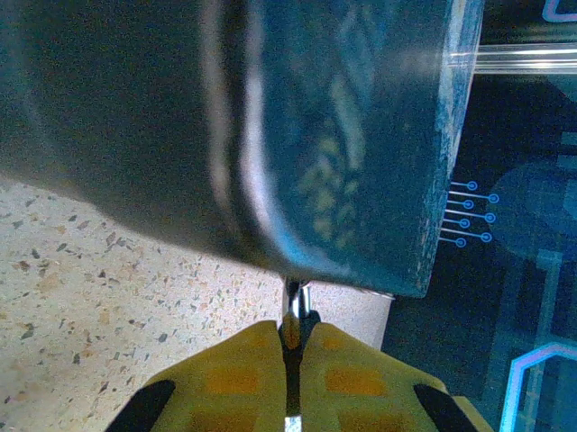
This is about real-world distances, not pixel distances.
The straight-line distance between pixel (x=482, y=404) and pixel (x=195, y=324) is 62.5 centimeters.
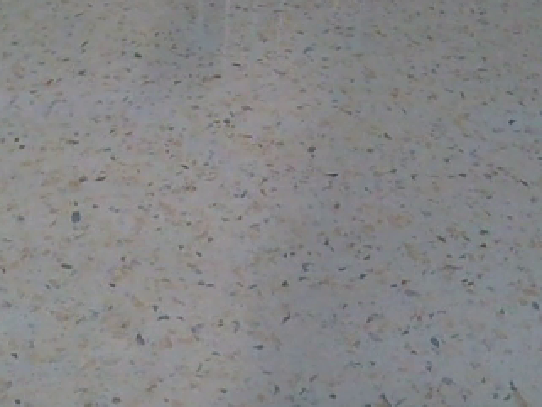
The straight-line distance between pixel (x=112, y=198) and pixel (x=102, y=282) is 4.0 centimeters.
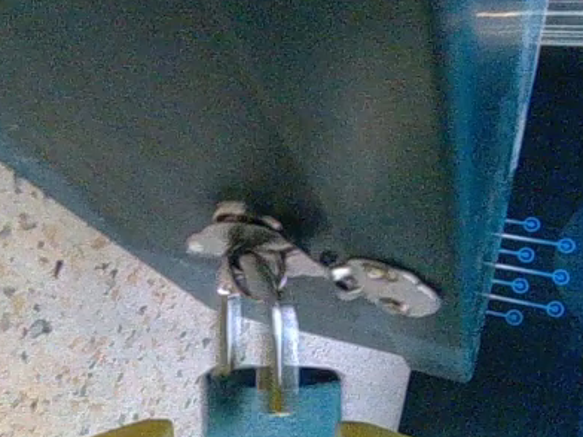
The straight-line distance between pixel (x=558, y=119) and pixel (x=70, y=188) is 72.8 centimeters.
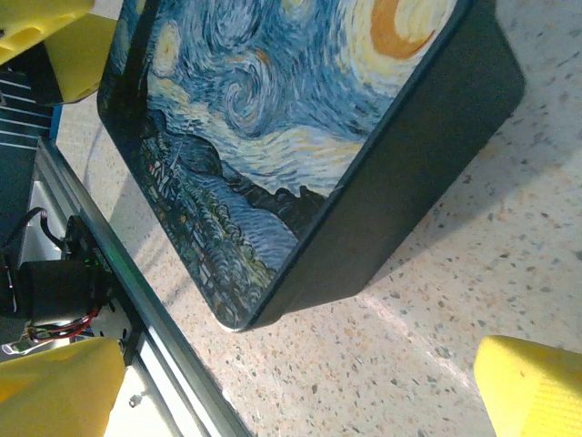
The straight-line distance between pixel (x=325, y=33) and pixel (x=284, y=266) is 6.7 centimeters.
